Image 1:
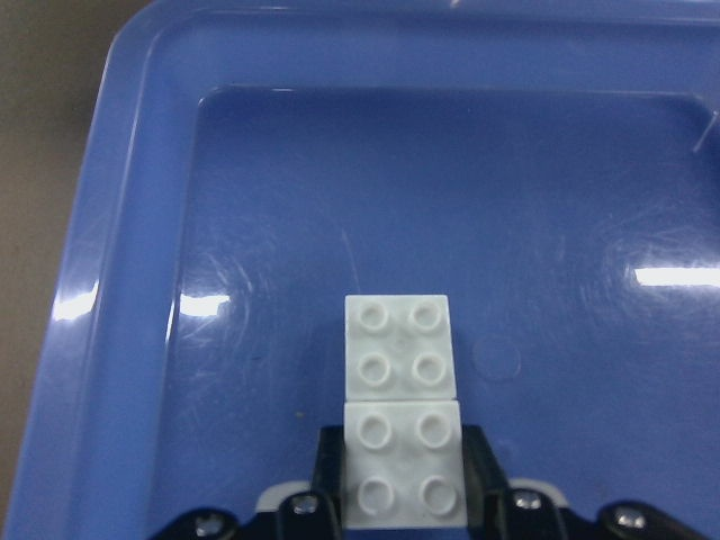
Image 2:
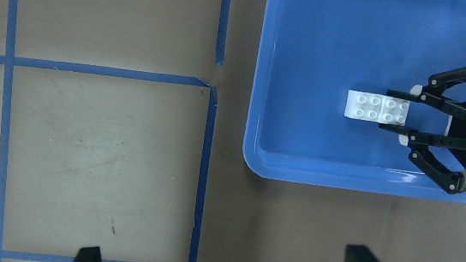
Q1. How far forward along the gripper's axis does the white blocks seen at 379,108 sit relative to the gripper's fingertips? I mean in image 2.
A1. Roughly 0.314 m.

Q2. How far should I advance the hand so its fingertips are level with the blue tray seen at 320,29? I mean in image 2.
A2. Roughly 0.327 m.

